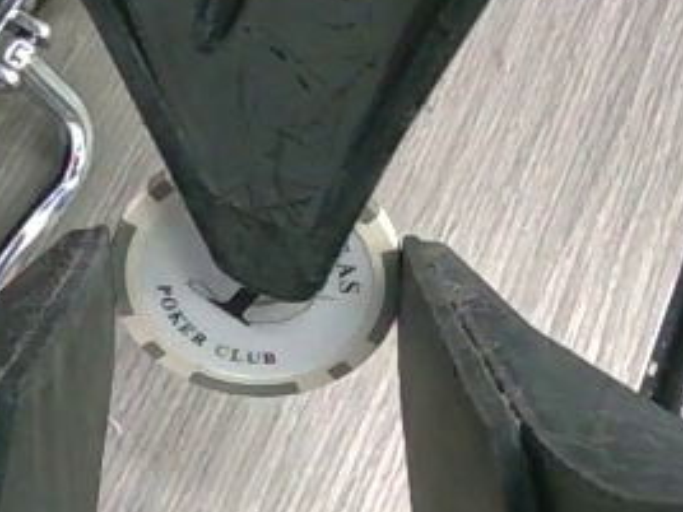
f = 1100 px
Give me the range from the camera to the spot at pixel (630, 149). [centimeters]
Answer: 32.2 centimeters.
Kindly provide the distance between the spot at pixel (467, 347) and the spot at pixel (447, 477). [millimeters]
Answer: 12 millimeters.
